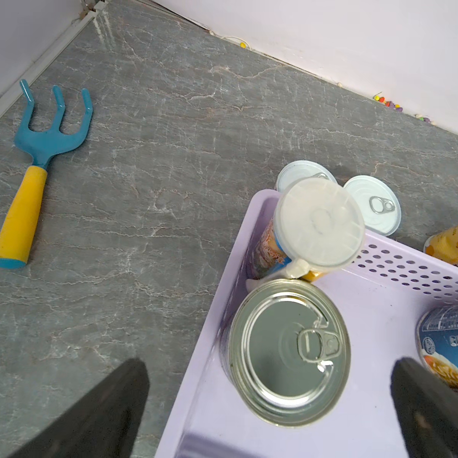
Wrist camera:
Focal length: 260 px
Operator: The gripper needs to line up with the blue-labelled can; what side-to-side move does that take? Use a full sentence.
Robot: Compared with the fingertips, the blue-labelled can sits off to the side by 1.4 centimeters to the right.
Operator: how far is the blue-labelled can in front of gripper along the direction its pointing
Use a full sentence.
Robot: Depth-wise, along the approach, the blue-labelled can lies in front of the fingers by 5.0 centimeters.
